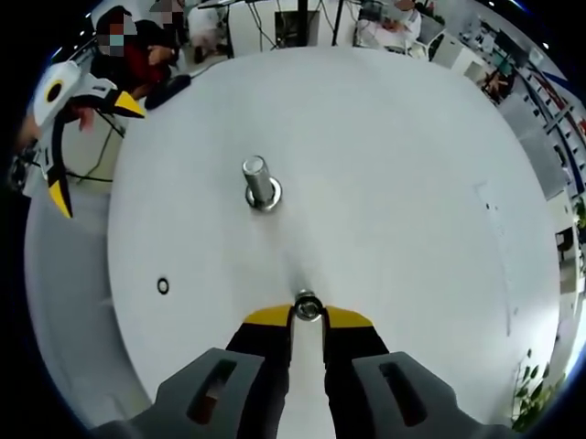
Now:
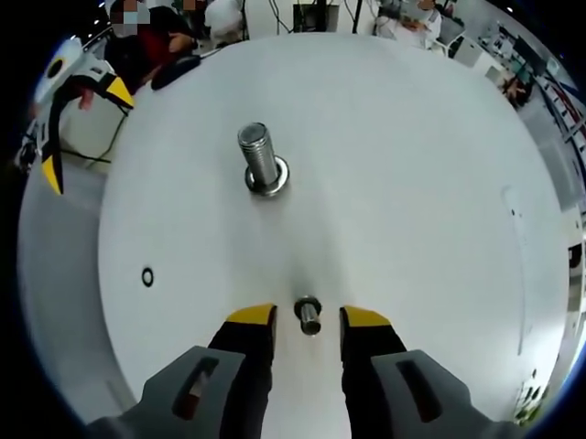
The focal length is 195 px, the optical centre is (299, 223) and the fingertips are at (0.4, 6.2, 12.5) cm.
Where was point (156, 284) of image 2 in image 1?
[171, 292]
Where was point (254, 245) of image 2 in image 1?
[256, 253]
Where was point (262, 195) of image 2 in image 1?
[260, 210]
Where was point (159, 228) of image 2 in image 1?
[169, 241]
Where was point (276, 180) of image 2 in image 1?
[272, 197]
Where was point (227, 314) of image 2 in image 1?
[244, 315]
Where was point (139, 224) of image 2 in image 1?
[149, 239]
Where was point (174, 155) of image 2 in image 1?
[176, 175]
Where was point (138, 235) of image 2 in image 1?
[149, 249]
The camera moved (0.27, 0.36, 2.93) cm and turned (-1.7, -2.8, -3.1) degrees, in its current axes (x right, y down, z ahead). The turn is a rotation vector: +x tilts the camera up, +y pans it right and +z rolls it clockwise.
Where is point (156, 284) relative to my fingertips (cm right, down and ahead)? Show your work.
Match in image 1: (171, 292)
Lens distortion: too large to triangulate
Depth ≈ 14.2 cm
Right of the camera ≈ -13.6 cm
Down from the camera ≈ 5.7 cm
From the fingertips = (right, down, depth) − fingertips = (-13.6, 5.7, 14.2) − (0.4, 6.2, 12.5) = (-14.0, -0.5, 1.7) cm
If I closed now, would that point be between the fingertips? no
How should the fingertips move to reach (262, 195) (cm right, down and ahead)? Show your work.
Match in image 1: (260, 210)
Lens distortion: small
Corrected for the turn = (260, 210) rotated by (1.7, 2.8, 3.1) degrees = (271, 202)
Disparity in x = 271 − 262 = 9 px, too small to triangulate
Depth ≈ 14.8 cm
Right of the camera = (x − centre x) × depth ÷ focal length = (262 − 299) × 14.8 ÷ 195 = -2.8 cm
Down from the camera = (y − centre y) × depth ÷ focal length = (195 − 223) × 14.8 ÷ 195 = -2.1 cm
From the fingertips = (right, down, depth) − fingertips = (-2.8, -2.1, 14.8) − (0.4, 6.2, 12.5) = (-3.2, -8.3, 2.3) cm
If I closed now, would that point be between the fingertips? no
